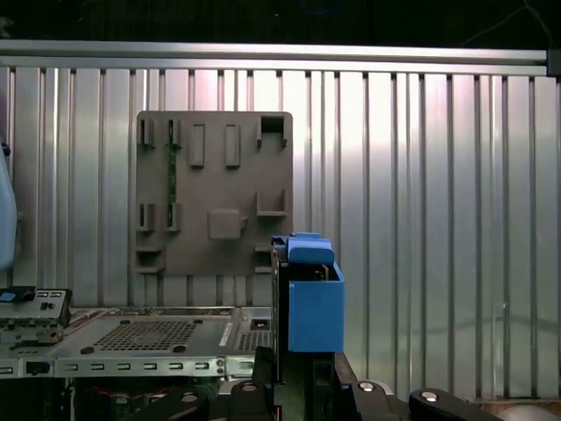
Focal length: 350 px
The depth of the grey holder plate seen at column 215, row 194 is 45.7 centimeters.
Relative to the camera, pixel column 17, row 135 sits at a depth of 45.6 centimeters.
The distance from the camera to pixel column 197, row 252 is 45.7 centimeters.
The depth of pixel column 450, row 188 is 48.0 centimeters.
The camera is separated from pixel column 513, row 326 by 48.1 centimeters.
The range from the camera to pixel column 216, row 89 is 46.8 centimeters.
